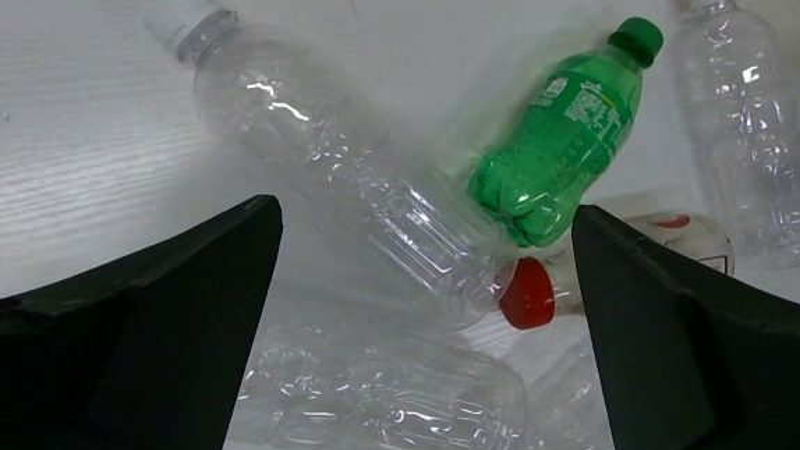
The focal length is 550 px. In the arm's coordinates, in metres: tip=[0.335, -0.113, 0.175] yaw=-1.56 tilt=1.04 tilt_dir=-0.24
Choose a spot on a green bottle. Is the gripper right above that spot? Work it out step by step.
Green bottle: at (531, 180)
Spot straight below the gripper: (317, 209)
Offset right in the picture ≈ 0.105 m
Offset up in the picture ≈ 0.017 m
Picture right, in the arm's axes = (cos(yaw), sin(yaw)) = (cos(-1.56), sin(-1.56)) = (0.011, -1.000)
Picture up, in the arm's axes = (-sin(yaw), cos(yaw)) = (1.000, 0.011)
Move = offset right × picture right + offset up × picture up = 0.105 × (0.011, -1.000) + 0.017 × (1.000, 0.011) = (0.018, -0.105) m
Target = tip + move = (0.335, -0.113) + (0.018, -0.105) = (0.353, -0.218) m
Distance to move = √(0.018² + (-0.105)²) = 0.107 m
Lined up (within 0.02 m)? 0.107 ≥ 0.02, so no
